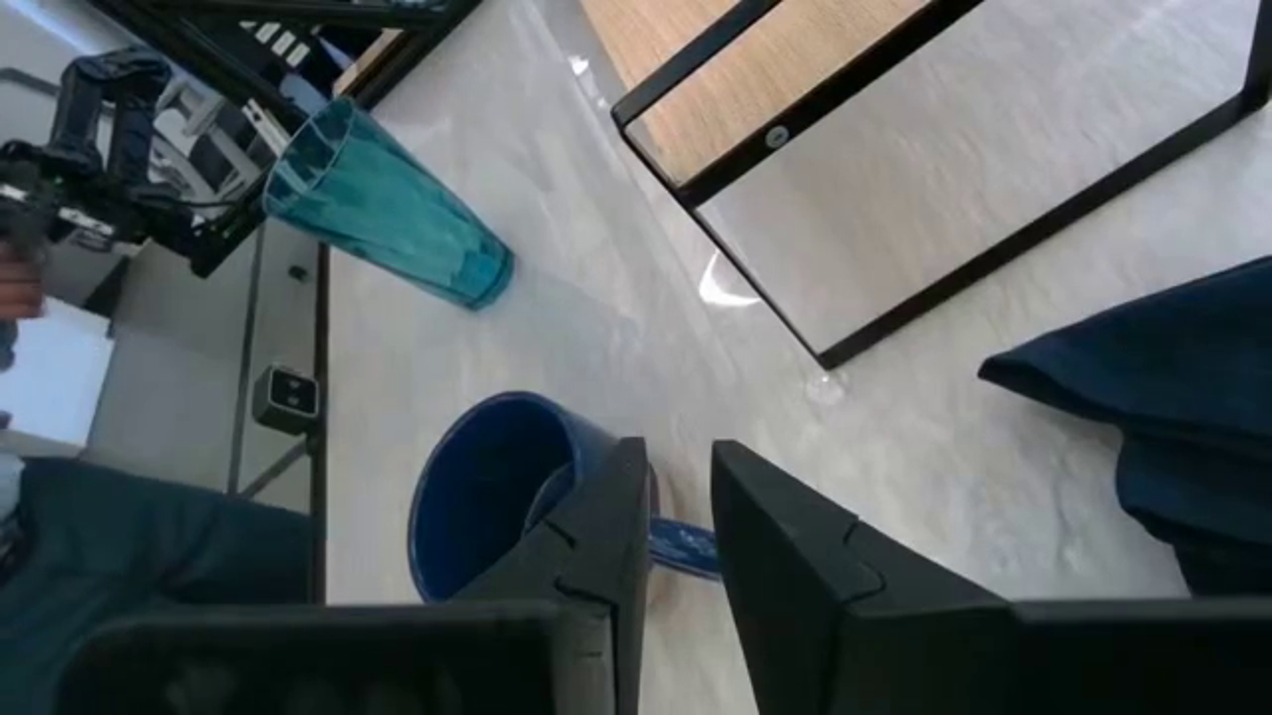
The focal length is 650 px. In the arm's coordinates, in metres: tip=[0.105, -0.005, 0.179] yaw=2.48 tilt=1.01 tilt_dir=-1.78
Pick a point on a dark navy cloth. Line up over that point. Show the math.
Dark navy cloth: at (1159, 368)
Going straight down, the gripper lands at: (944, 604)
Error right in the image ≈ 0.087 m
Error up in the image ≈ 0.060 m
Image right, in the arm's axes = (cos(yaw), sin(yaw)) = (cos(2.48), sin(2.48)) = (-0.789, 0.614)
Image up, in the arm's axes = (-sin(yaw), cos(yaw)) = (-0.614, -0.789)
Move = error right * image right + error up * image up = 0.087 * (-0.789, 0.614) + 0.060 * (-0.614, -0.789) = (-0.105, 0.006) m
New position = tip + move = (0.105, -0.005) + (-0.105, 0.006) = (0.000, 0.001) m
Distance to move = sqrt((-0.105)^2 + 0.006^2) = 0.105 m
Lined up to begin with (within 0.02 m)? 0.105 >= 0.02, so no
